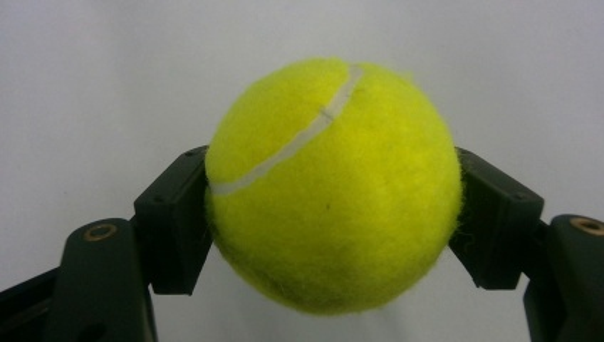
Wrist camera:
camera-to-tennis ball distance (cm): 6.4
true width of the tennis ball (cm): 6.3
